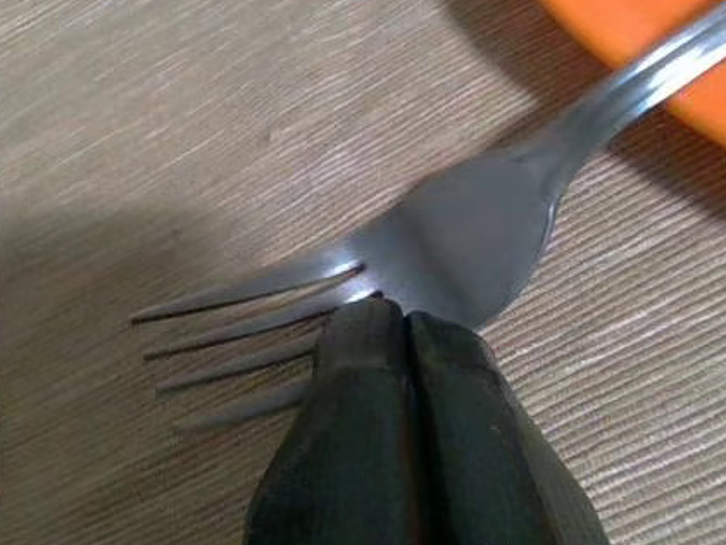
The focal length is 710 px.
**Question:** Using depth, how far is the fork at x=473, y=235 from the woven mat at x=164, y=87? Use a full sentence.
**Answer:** The distance of the fork at x=473, y=235 from the woven mat at x=164, y=87 is about 8.0 cm.

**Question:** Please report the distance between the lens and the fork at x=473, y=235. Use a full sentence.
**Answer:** The fork at x=473, y=235 has a depth from the camera of 11.3 cm.

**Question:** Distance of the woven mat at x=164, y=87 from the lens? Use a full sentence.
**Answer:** The camera sees the woven mat at x=164, y=87 at a depth of 15.1 cm.

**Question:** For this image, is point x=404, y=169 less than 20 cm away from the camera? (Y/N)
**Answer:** Y

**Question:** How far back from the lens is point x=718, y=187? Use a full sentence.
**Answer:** The range from the camera to point x=718, y=187 is 10.4 cm.

